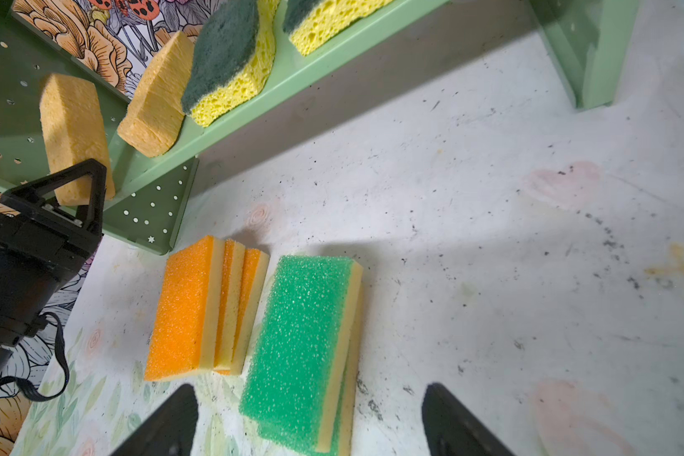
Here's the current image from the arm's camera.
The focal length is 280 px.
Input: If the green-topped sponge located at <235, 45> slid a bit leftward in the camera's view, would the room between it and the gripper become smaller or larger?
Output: larger
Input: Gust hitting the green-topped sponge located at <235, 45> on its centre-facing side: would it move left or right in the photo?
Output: left
